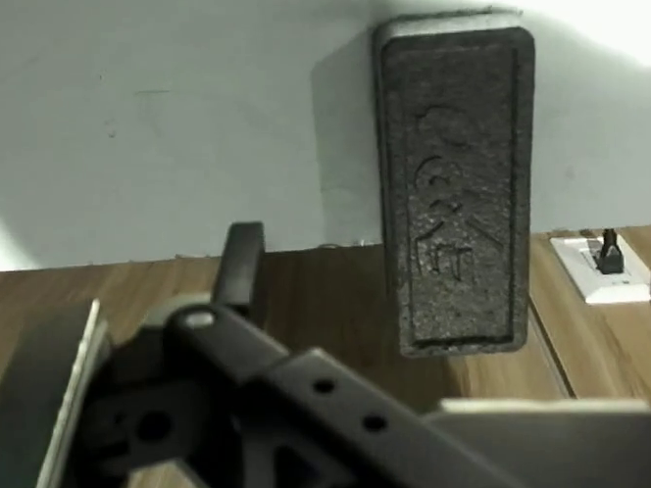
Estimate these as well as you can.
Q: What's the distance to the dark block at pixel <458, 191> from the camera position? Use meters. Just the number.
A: 0.25
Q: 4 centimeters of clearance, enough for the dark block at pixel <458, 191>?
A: nope
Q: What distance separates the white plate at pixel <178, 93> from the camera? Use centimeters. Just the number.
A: 27
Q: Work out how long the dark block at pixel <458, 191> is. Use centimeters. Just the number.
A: 12
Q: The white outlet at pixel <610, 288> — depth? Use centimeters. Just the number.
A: 76
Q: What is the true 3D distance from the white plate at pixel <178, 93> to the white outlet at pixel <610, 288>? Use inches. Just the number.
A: 25
